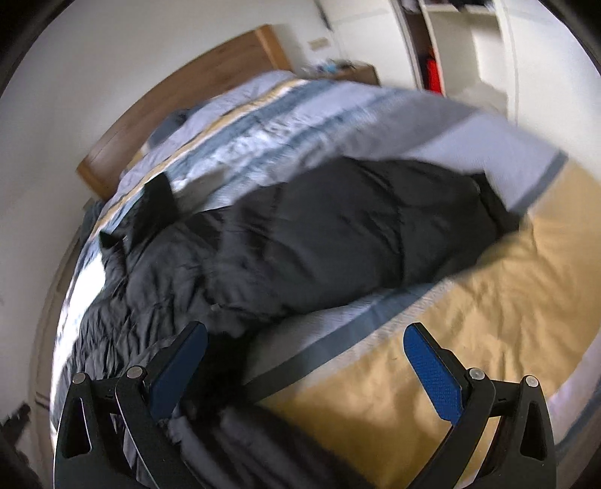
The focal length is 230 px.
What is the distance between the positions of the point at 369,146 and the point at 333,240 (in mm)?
225

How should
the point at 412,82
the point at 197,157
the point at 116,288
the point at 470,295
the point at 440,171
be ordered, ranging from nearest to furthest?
1. the point at 470,295
2. the point at 440,171
3. the point at 116,288
4. the point at 197,157
5. the point at 412,82

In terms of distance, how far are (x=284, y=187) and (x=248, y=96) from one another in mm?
1169

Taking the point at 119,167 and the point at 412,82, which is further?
the point at 119,167

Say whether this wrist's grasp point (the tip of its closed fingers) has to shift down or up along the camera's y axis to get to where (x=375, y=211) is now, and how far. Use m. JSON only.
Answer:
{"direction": "up", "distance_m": 0.077}

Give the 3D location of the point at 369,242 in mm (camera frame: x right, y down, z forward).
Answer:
(55, -12, 195)

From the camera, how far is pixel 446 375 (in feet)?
0.21

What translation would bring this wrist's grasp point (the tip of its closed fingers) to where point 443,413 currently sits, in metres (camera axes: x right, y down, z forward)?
(0.051, 0.023, -0.068)

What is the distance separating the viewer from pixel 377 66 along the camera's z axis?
45.77 inches

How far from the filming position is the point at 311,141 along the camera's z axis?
1.401 feet

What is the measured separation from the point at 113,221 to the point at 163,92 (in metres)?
0.97

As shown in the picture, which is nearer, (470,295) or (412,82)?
(470,295)

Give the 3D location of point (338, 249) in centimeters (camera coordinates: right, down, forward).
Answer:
(2.9, -0.6, 20.3)

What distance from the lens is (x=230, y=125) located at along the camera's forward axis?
852mm

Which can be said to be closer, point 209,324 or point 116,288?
point 209,324

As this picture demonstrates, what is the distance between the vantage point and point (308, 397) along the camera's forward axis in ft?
0.56

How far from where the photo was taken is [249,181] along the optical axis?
1.380ft

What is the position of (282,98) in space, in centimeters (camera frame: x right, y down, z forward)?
(-9.7, -66.1, 80.9)

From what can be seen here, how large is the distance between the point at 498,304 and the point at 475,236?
6.7cm

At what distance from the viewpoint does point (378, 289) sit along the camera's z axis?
7.37 inches

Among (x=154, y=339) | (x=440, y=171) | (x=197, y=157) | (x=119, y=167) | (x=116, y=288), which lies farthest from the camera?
(x=119, y=167)

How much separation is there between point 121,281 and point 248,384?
361 millimetres

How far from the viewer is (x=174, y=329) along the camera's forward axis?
9.12 inches

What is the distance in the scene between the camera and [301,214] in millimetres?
238

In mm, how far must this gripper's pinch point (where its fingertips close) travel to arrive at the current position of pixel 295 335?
90

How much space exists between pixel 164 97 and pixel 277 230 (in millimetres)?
1652

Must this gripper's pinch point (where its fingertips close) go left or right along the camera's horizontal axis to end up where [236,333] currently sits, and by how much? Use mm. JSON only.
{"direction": "left", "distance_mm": 68}
